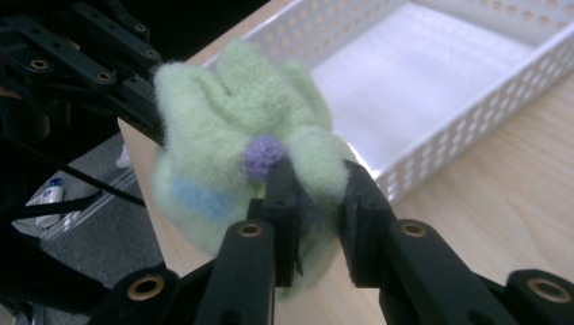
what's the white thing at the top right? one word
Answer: Basket
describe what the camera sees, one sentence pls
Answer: A black gripper is holding a fuzzy light green item with purple and blue patches above a light wood table, next to a white perforated basket.
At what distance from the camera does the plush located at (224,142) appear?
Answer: Around 10.2 cm
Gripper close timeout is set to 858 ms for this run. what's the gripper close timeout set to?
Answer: 858 ms
